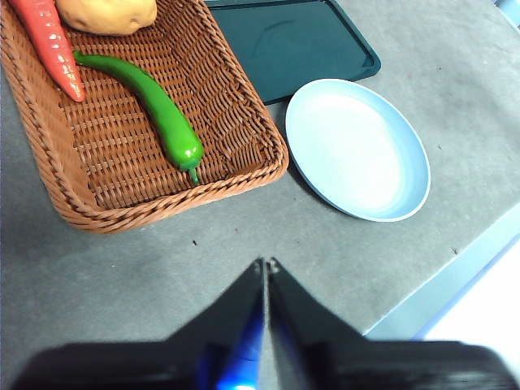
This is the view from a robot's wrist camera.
The lateral offset of the orange-red carrot from the gripper fingertips is 19 cm to the left.
The left-right offset of the plate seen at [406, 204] with respect to the end effector is 17 cm to the right.
Of the two candidates, the tan potato and the glossy green pepper, the one nearest the TCP is the glossy green pepper.
For the fingertips to be even with the plate, the arm must advance 29 cm.
In the gripper frame, the vertical correction needed to align with the orange-red carrot is 8 cm up.
